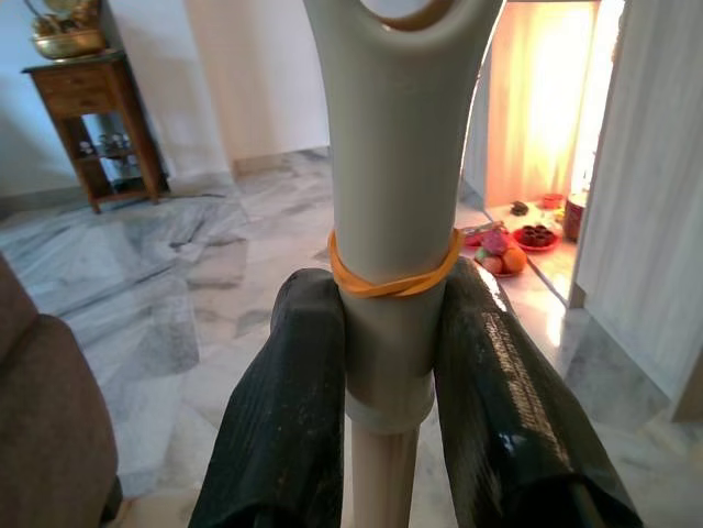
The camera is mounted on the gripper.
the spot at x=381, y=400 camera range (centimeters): 9.5
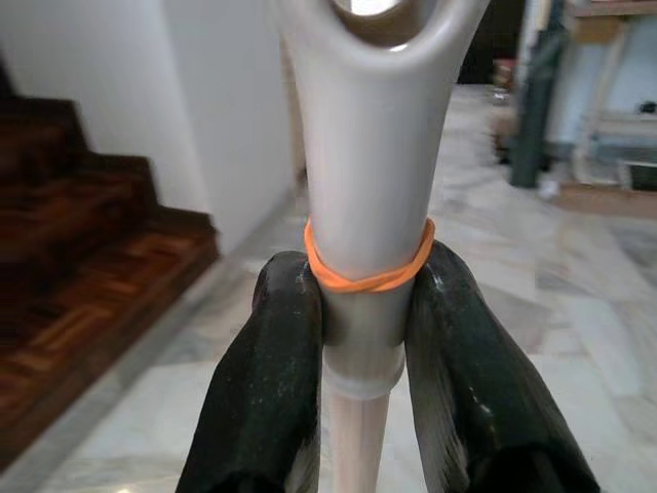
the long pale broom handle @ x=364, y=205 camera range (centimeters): 6.6
